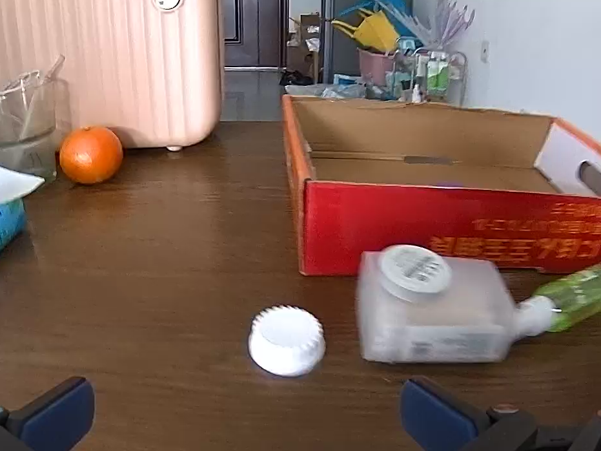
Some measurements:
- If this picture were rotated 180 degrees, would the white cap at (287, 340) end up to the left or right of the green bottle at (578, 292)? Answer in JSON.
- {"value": "right"}
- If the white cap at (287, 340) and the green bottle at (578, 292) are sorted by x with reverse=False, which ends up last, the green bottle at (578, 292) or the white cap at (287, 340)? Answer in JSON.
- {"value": "the green bottle"}
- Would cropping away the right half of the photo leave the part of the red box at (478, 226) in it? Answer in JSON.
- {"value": "no"}
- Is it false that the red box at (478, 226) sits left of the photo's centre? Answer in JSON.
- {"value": "yes"}
